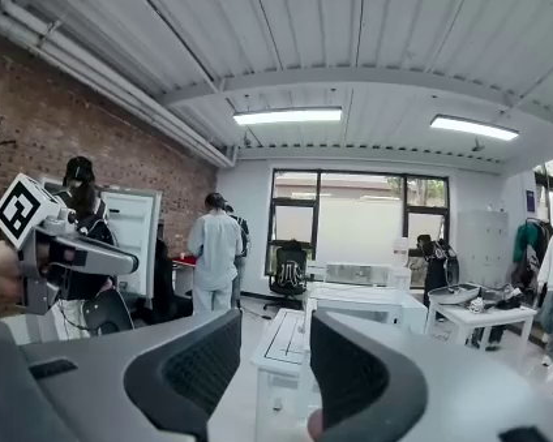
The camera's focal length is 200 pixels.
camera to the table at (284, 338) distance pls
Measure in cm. Looks like 86.2 cm.
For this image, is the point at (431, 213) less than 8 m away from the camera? Yes.
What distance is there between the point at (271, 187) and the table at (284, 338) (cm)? About 331.7 cm.
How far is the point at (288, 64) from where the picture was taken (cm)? Around 164.5 cm.
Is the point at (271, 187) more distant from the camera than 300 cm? Yes.
